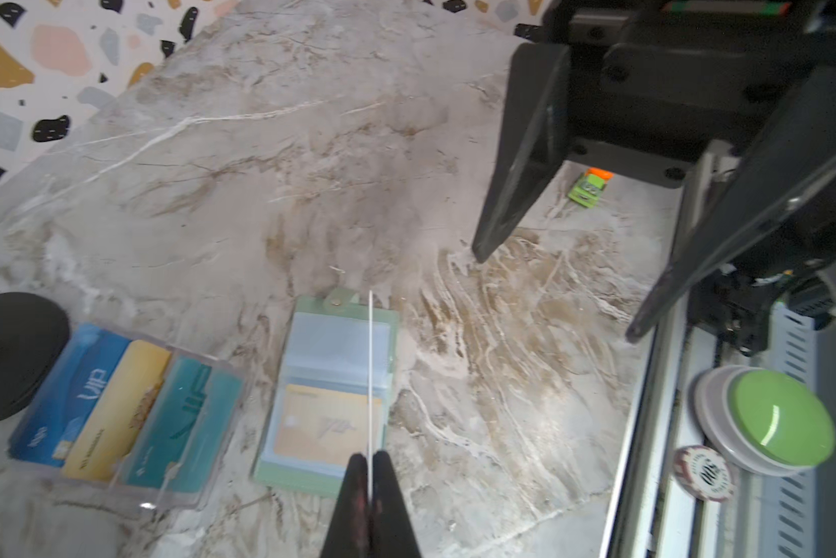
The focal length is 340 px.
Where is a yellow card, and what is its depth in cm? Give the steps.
Position in the image: (322, 433)
Opposite edges: (280, 419), (367, 432)
Apparent size = √((367 − 280)² + (432 − 419)²) = 88 px
Real size ≈ 7.5 cm
Depth = focal length × real size ÷ apparent size = 340 × 7.5 ÷ 88 = 29.0 cm
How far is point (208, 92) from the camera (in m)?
0.474
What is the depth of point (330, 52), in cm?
51.9
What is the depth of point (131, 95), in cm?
46.8
